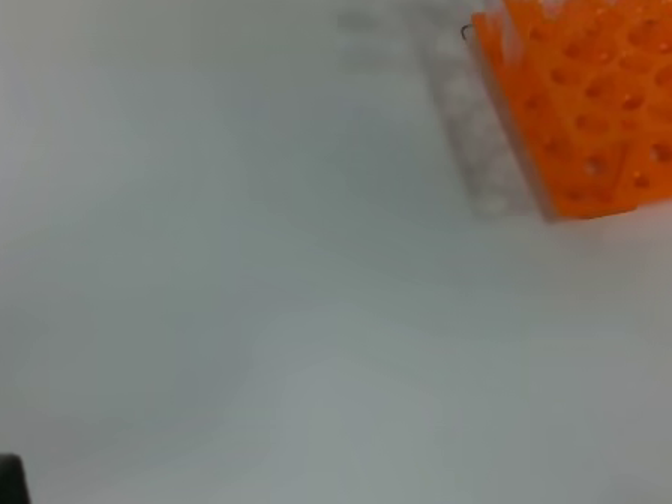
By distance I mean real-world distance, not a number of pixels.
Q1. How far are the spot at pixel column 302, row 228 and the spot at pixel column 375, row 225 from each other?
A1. Looks like 3.6 centimetres.

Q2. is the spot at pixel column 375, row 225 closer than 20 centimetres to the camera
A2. No

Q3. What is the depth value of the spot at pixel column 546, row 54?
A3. Approximately 44.6 centimetres.

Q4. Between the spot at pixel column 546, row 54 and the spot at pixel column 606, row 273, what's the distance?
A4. My estimate is 11.1 centimetres.

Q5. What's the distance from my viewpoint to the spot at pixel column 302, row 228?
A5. Depth: 44.8 centimetres.

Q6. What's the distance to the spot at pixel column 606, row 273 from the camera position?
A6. I'd estimate 42.4 centimetres.

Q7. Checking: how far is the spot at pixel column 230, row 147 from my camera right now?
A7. Its depth is about 48.7 centimetres.

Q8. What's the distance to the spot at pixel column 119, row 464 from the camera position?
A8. 36.4 centimetres or so.

